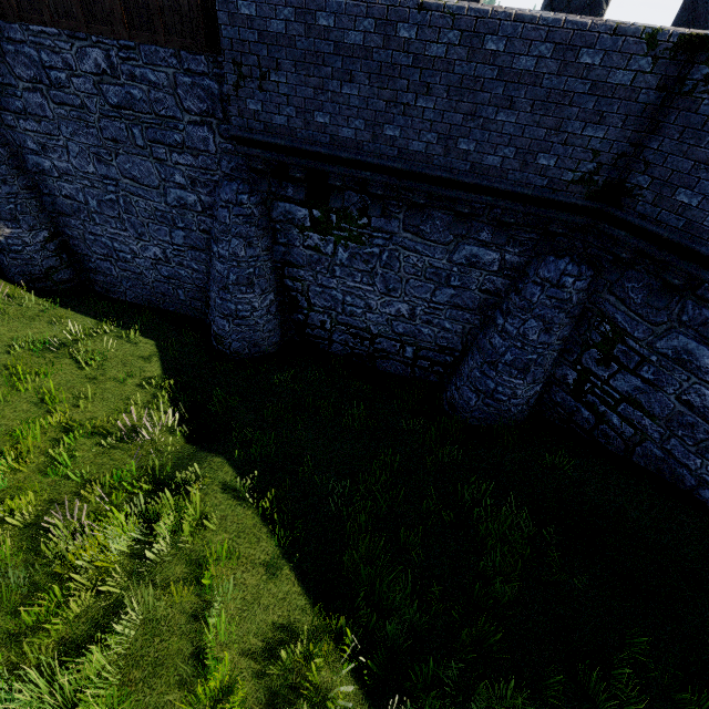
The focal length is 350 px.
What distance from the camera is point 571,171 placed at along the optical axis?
22.0 ft

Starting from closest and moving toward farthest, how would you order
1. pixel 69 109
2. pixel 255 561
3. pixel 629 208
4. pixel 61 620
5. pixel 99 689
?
pixel 99 689 < pixel 61 620 < pixel 255 561 < pixel 629 208 < pixel 69 109

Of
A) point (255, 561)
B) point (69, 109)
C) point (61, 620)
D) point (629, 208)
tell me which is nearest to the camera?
point (61, 620)

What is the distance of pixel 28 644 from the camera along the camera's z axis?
4.77 m

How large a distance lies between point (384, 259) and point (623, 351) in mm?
5920

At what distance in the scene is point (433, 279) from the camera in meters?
9.52

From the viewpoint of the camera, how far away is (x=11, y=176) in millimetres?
11102

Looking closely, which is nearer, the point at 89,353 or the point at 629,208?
the point at 629,208

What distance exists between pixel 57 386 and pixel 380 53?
10.8m

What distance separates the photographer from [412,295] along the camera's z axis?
10016 millimetres

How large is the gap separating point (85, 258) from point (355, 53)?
476 inches

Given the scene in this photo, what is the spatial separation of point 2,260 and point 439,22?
49.3ft

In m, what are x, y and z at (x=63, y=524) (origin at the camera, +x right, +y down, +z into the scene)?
(-5.20, 3.04, 6.34)

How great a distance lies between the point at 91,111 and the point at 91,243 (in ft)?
15.3

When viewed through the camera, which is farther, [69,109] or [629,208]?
[69,109]

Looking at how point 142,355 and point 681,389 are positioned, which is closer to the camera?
point 681,389

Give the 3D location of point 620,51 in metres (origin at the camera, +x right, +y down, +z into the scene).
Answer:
(4.17, -4.75, 5.55)

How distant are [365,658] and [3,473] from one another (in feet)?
24.9

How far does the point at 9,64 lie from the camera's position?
921cm

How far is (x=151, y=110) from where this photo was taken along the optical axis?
888 centimetres

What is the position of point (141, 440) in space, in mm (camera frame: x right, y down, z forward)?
(-5188, 2089, 8625)

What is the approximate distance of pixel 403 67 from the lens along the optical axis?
6480mm

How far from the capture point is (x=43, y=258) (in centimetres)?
1235
